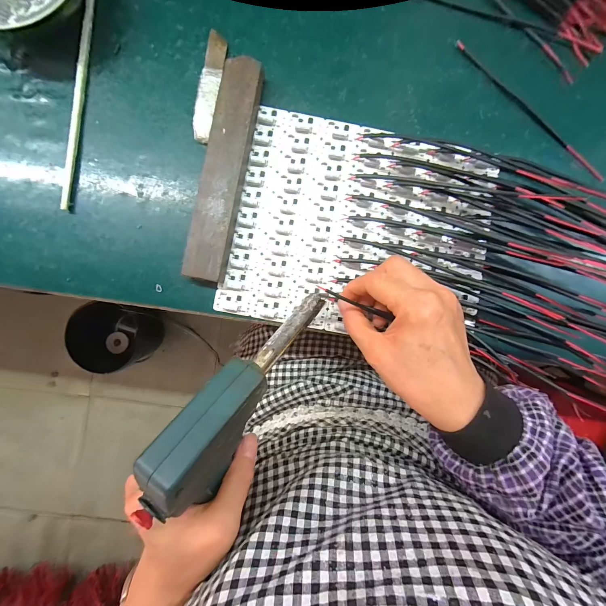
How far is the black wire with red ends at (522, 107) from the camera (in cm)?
28.3
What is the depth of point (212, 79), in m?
0.261
